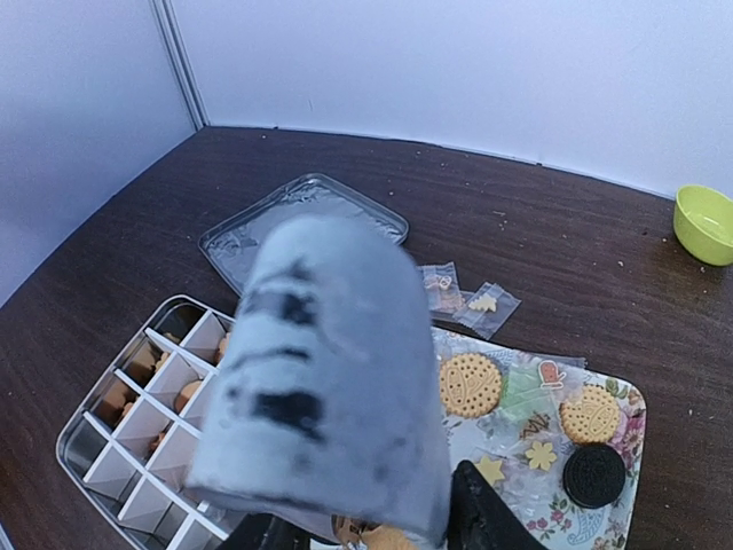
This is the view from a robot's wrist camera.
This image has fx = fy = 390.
<question>If this photo were mirrored top-to-bottom, would the dark cookie @ (593, 474) appear on the right or left of the golden cookie @ (470, 377)?
A) right
B) left</question>
<answer>A)</answer>
<question>To slide the golden cookie @ (470, 377) horizontally in the image until it touches the dark cookie @ (593, 474), which way does the golden cookie @ (470, 377) move, left or right?
A) left
B) right</question>
<answer>B)</answer>
